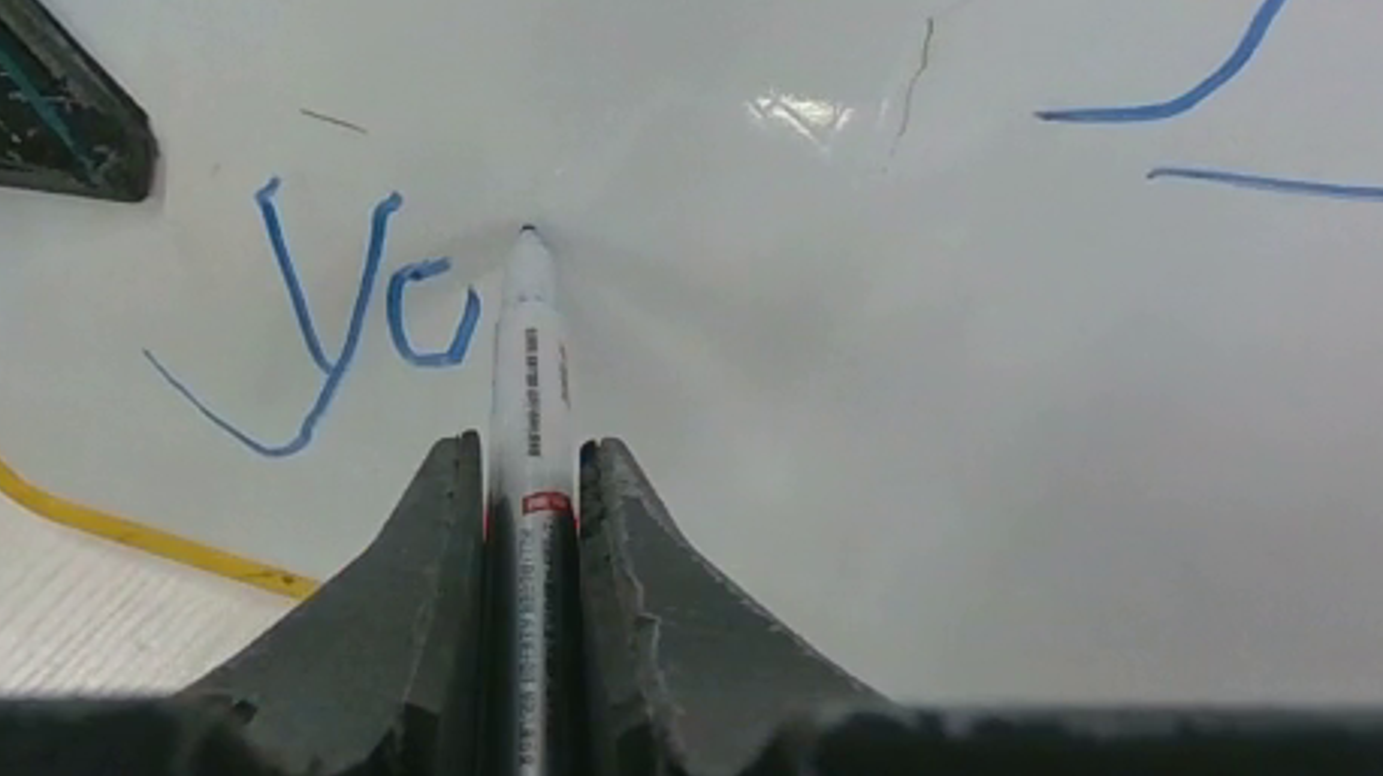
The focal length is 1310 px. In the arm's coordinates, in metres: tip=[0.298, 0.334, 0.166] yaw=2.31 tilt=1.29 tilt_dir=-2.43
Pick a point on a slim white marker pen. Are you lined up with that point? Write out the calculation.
Slim white marker pen: at (526, 357)
Where the gripper would land if it went straight down: (535, 462)
Error right in the picture ≈ 0.000 m
Error up in the picture ≈ 0.020 m
Picture right, in the arm's axes = (cos(yaw), sin(yaw)) = (cos(2.31), sin(2.31)) = (-0.674, 0.739)
Picture up, in the arm's axes = (-sin(yaw), cos(yaw)) = (-0.739, -0.674)
Move = error right × picture right + error up × picture up = 0.000 × (-0.674, 0.739) + 0.020 × (-0.739, -0.674) = (-0.015, -0.013) m
New position = tip + move = (0.298, 0.334) + (-0.015, -0.013) = (0.283, 0.321) m
Distance to move = √((-0.015)² + (-0.013)²) = 0.01985 m
Lined up (within 0.02 m)? 0.01985 < 0.02, so yes
